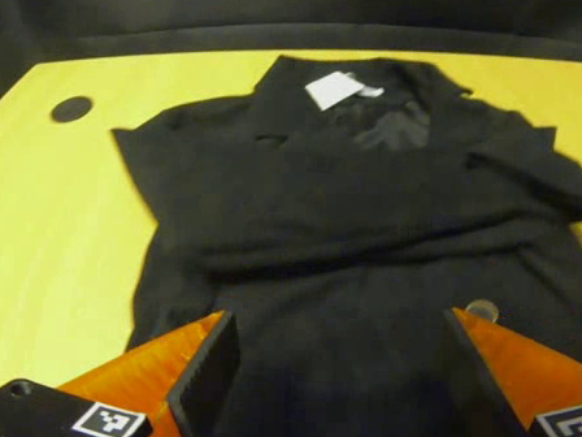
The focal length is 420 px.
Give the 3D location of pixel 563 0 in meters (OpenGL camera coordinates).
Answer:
(0.489, 0.429, -0.522)

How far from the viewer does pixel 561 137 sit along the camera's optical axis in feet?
1.106

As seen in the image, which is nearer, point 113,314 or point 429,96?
point 113,314

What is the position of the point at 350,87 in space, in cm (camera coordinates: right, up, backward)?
(5.5, 14.0, -36.9)

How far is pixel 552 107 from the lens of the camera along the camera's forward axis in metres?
0.375

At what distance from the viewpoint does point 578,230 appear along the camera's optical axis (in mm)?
242

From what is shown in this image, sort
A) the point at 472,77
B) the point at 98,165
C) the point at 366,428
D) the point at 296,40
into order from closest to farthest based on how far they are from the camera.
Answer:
1. the point at 366,428
2. the point at 98,165
3. the point at 472,77
4. the point at 296,40

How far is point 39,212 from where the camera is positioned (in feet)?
0.899

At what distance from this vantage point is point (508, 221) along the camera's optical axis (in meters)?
0.225

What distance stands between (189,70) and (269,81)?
4.79 inches

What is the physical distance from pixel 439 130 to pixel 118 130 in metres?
0.257

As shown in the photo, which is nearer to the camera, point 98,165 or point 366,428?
point 366,428

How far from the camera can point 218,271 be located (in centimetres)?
21.3

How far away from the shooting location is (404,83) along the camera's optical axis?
0.366m

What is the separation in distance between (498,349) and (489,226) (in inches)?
5.29

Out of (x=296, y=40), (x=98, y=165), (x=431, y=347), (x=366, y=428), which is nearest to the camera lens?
(x=366, y=428)

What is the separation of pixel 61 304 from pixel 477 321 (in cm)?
22.6

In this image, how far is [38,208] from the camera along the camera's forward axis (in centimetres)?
27.7

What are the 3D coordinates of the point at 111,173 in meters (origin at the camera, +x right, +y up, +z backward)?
(-0.143, 0.034, -0.304)

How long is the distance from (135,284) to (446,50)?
64.2 cm

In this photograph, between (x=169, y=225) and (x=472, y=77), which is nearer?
(x=169, y=225)

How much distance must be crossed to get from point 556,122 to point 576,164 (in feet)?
0.577

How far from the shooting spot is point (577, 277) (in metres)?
0.205
